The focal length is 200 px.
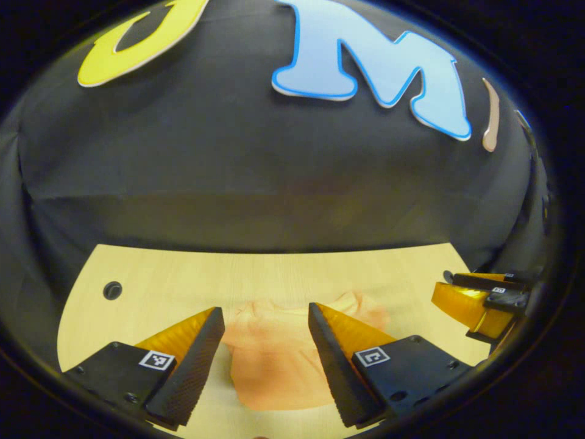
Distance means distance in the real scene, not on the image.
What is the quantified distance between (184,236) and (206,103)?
33.9cm

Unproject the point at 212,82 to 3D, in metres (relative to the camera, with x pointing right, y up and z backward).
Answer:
(-0.124, 0.272, -0.230)

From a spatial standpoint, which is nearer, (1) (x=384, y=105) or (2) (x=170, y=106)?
(2) (x=170, y=106)

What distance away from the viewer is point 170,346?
0.07 meters

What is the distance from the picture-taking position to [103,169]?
10.27 inches

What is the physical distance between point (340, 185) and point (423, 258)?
45.7 cm

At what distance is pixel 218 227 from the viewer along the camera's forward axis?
1.332ft

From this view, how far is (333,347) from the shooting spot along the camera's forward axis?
0.277 ft

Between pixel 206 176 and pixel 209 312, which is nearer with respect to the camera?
pixel 209 312

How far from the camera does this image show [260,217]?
411mm

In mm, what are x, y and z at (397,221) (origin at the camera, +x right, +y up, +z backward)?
(304, -6, -500)

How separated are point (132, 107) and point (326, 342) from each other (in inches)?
18.79

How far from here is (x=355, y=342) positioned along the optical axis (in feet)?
0.28

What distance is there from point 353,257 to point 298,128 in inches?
15.96

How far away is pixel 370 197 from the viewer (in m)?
0.42

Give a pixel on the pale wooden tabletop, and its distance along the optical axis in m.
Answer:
(160, 286), 0.354 m

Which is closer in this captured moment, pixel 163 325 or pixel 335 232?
pixel 163 325

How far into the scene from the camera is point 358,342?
0.280 feet
